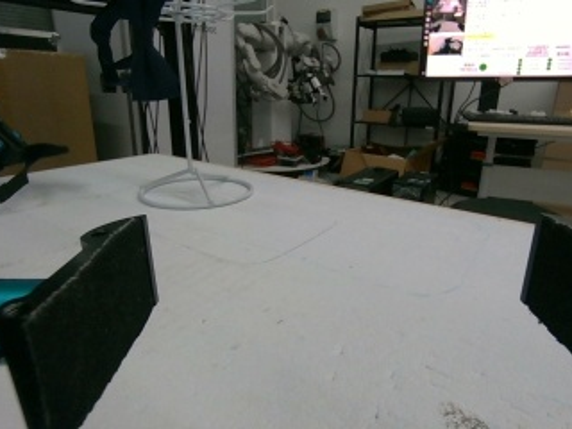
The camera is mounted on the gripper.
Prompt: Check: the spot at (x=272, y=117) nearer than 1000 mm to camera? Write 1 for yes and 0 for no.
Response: 0

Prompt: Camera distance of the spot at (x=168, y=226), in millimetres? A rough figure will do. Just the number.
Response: 376

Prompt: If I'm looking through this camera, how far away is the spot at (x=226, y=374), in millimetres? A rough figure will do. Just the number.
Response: 189

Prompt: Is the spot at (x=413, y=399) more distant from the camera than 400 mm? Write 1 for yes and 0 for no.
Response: 0

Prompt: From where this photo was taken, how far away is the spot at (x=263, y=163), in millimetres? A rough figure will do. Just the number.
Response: 3012

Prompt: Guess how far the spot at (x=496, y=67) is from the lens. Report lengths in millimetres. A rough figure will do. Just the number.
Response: 1512

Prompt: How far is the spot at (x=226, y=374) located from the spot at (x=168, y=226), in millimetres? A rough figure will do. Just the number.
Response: 216

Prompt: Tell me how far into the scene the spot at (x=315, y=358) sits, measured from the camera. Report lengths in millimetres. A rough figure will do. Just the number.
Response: 199

